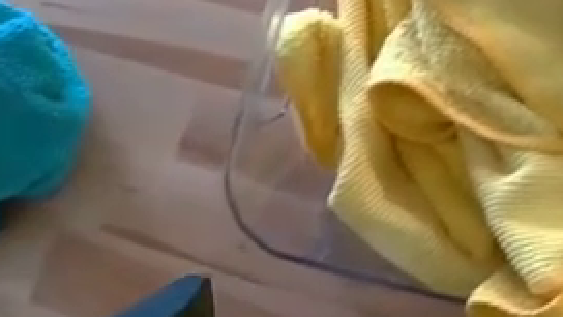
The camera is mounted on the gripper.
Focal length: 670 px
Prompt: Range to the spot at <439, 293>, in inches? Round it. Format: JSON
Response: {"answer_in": 9}

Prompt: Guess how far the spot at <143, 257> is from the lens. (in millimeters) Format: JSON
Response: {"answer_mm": 337}

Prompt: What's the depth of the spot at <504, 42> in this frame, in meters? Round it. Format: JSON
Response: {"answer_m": 0.21}

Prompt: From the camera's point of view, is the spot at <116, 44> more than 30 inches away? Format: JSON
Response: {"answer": false}

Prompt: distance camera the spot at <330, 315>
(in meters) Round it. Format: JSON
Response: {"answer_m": 0.31}

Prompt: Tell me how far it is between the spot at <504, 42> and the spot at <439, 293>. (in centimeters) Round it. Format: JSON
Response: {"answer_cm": 9}

